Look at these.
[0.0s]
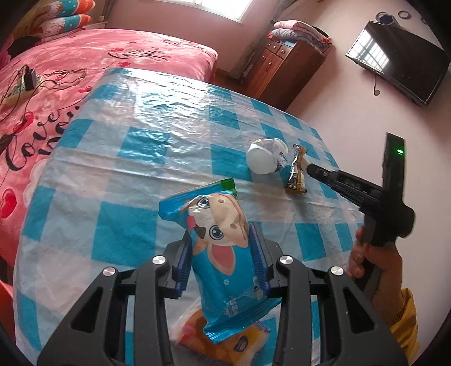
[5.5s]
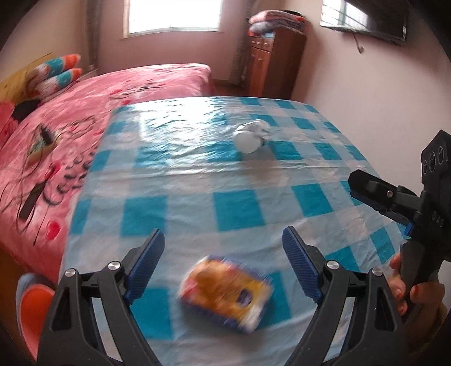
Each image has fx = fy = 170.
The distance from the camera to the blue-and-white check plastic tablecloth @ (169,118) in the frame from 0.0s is 23.3 centimeters.
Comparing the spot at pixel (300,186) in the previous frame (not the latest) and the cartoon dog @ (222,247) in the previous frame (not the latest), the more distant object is the spot at pixel (300,186) in the previous frame (not the latest).
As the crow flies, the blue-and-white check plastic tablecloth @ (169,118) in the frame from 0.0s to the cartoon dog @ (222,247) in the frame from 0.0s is 20.8 centimeters.
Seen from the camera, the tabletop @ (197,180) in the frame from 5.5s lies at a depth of 23.2 centimeters.
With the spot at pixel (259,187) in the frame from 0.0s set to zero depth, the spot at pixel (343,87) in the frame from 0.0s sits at 62.5 centimeters.
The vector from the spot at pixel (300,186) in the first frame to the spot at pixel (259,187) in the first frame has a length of 7.2 centimeters.
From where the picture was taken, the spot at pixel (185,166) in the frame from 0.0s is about 19.5 centimeters away.
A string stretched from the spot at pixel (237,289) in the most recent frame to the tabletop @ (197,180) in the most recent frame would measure 14.8 centimeters.
